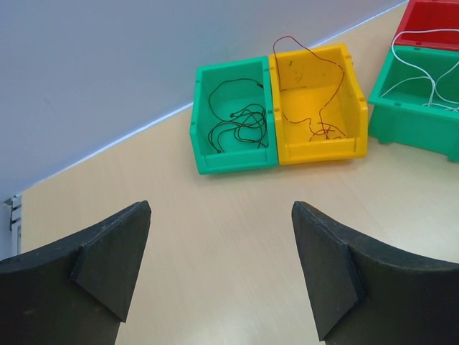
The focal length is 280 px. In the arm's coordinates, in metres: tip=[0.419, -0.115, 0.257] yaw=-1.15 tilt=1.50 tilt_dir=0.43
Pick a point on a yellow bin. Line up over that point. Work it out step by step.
Yellow bin: at (318, 144)
Where the gripper would land: (270, 298)
Gap right in the image ≈ 0.087 m
Gap up in the image ≈ 0.182 m
Image right, in the arm's axes = (cos(yaw), sin(yaw)) = (cos(-1.15), sin(-1.15)) = (0.408, -0.913)
Image up, in the arm's axes = (-sin(yaw), cos(yaw)) = (0.913, 0.408)
Move = gap right × image right + gap up × image up = 0.087 × (0.408, -0.913) + 0.182 × (0.913, 0.408) = (0.202, -0.005) m
Goal = tip + move = (0.419, -0.115) + (0.202, -0.005) = (0.621, -0.120) m
Length of the move = √(0.202² + (-0.005)²) = 0.202 m
Lined up before moving (within 0.02 m)? 0.202 ≥ 0.02, so no
